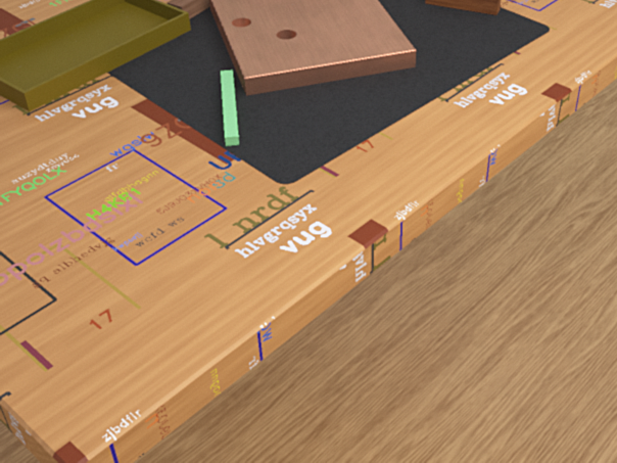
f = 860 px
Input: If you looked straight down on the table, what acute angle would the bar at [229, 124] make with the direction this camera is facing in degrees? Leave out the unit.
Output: 4
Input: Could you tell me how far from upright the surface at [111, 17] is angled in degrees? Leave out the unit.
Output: 90
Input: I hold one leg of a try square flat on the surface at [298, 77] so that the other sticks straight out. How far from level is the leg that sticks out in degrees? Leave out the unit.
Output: 0
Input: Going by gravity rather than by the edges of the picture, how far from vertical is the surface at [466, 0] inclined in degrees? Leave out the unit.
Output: 0
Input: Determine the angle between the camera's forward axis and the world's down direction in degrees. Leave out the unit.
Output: 49
